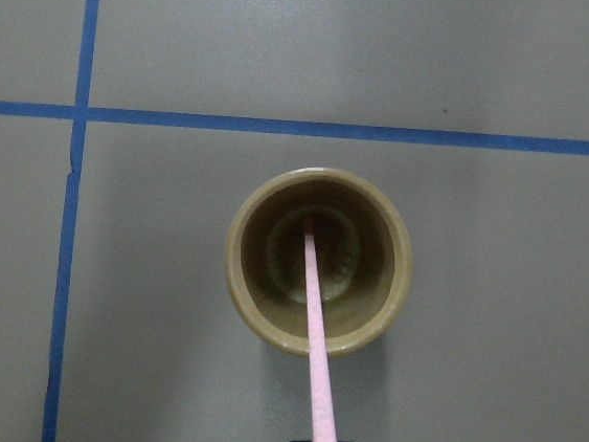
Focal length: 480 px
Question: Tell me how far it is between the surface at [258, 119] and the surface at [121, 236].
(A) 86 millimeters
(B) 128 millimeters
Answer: B

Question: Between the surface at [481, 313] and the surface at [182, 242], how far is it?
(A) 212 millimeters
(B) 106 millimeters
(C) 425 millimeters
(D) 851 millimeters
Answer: A

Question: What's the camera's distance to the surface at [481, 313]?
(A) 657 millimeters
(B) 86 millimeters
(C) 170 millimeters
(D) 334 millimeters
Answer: D

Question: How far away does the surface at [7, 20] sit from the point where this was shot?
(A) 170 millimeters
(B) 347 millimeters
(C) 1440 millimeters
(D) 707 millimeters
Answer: B

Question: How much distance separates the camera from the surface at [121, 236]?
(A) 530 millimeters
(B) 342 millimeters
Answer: B

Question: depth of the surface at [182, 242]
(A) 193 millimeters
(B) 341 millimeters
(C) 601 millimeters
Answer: B

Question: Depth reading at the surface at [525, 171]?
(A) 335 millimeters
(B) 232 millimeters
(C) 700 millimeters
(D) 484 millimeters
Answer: A

